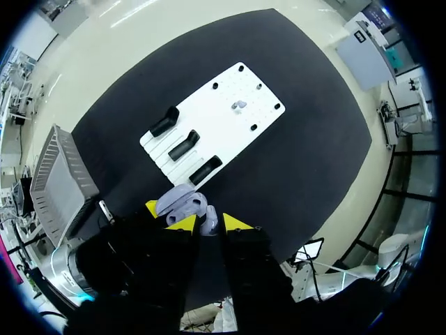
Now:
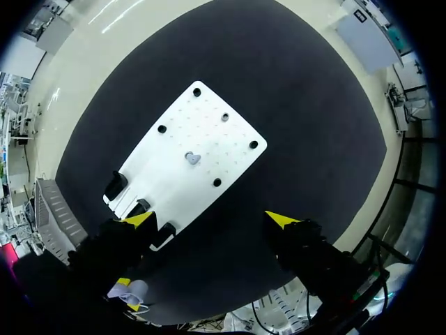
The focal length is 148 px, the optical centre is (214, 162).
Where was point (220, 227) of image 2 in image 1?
[252, 168]
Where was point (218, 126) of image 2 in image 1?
[254, 92]
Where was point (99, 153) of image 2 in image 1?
[145, 100]
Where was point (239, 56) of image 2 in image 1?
[266, 54]
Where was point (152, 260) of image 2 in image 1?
hidden
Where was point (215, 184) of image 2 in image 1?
[252, 129]
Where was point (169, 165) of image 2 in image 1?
[218, 112]
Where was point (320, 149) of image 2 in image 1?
[319, 121]
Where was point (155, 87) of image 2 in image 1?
[207, 60]
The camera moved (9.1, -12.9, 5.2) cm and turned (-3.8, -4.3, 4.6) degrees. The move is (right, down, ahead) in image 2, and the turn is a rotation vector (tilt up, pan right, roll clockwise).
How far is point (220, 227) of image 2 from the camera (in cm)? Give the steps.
Same point in image 1: (252, 168)
Lens distortion: too large to triangulate
Depth ~ 24.2 cm
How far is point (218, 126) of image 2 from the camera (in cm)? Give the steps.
Same point in image 1: (254, 92)
Lens distortion: too large to triangulate
Depth ~ 22.3 cm
